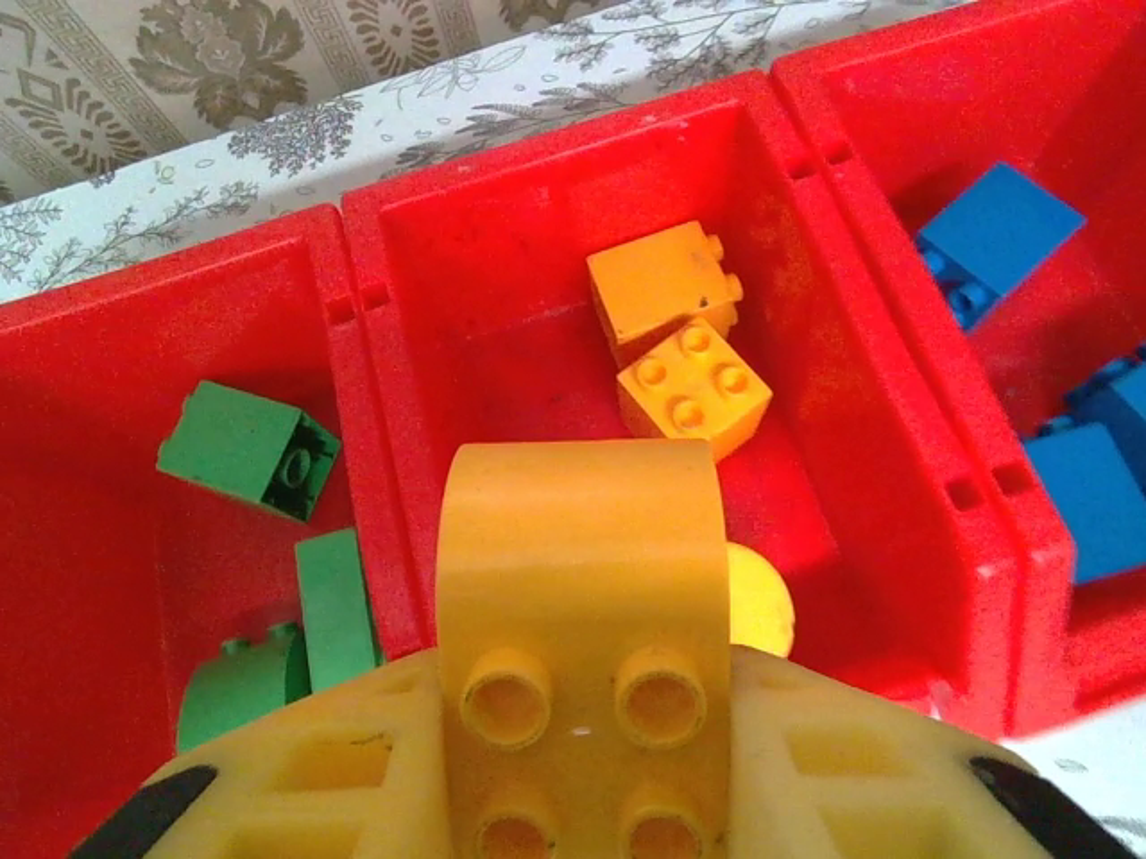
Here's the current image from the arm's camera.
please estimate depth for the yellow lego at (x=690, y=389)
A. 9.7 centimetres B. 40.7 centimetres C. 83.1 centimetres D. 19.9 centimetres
D
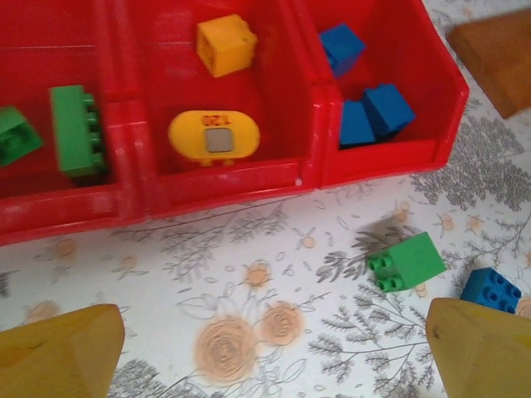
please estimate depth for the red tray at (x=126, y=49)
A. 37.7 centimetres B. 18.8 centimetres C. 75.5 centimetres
B
